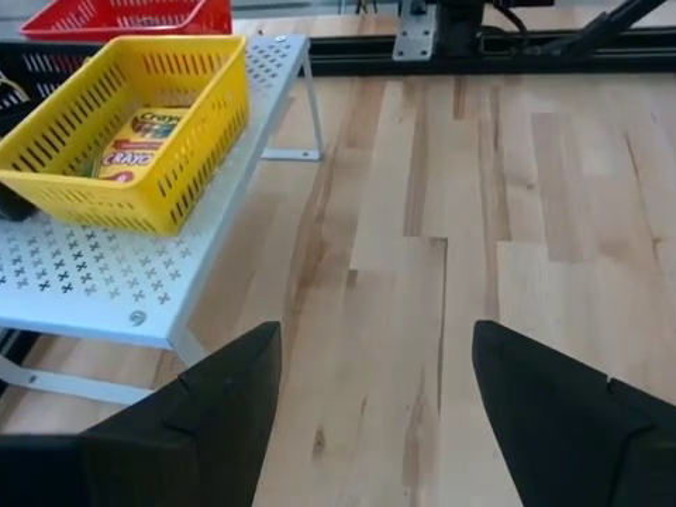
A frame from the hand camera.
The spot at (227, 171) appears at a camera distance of 314 mm.
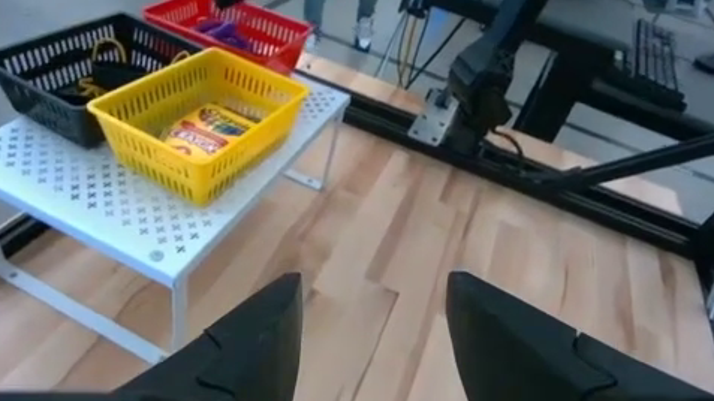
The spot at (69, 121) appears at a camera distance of 366 mm.
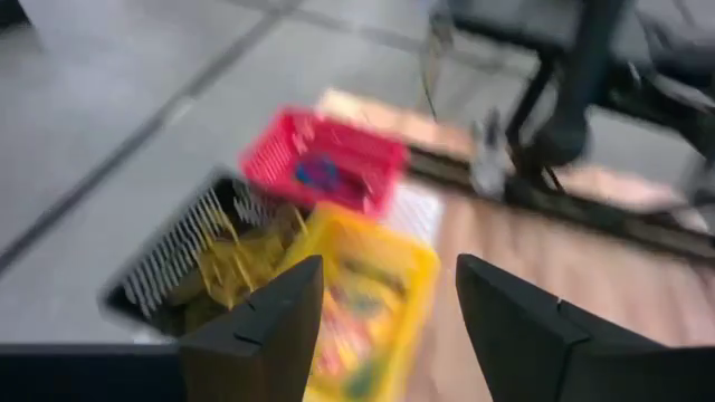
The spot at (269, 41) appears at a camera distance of 2453 mm.
